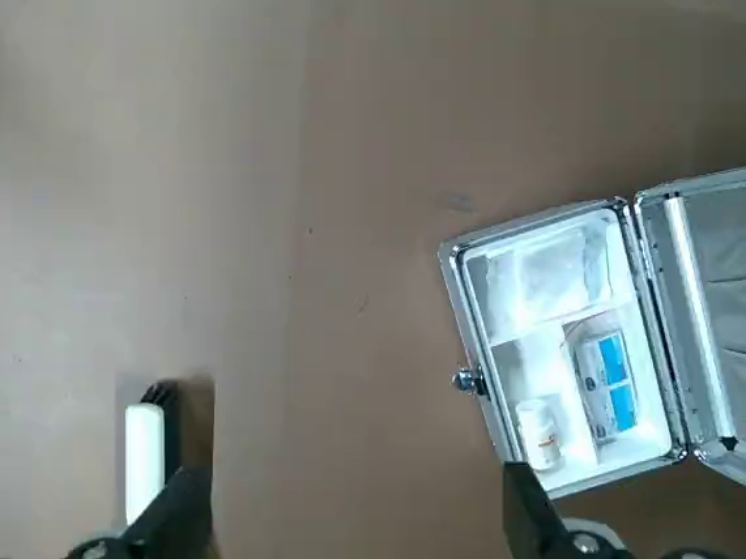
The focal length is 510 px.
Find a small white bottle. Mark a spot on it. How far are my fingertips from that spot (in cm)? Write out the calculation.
Where the fingertips would meet: at (360, 468), depth ~ 15.6 cm
Small white bottle: at (538, 431), depth ~ 46.4 cm
Forward = object depth - fingertip depth = 46.4 - 15.6 = 30.8 cm
Right of the fingertips ~ 14.7 cm
Down from the fingertips ~ 7.5 cm
Straight-line distance = sqrt(forward**2 + right**2 + down**2) = sqrt(30.8**2 + 14.7**2 + 7.5**2) = 34.9 cm
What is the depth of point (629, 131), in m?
0.542
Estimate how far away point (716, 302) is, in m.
0.413
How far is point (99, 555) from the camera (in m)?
0.096
